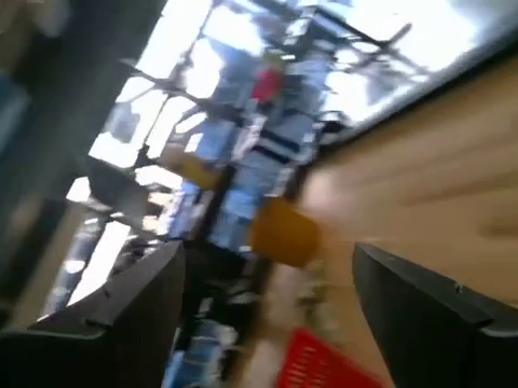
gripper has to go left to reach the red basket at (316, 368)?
Nope.
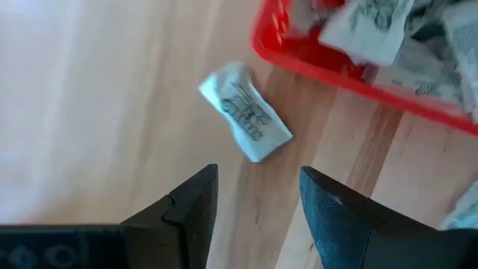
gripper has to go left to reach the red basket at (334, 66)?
Nope.
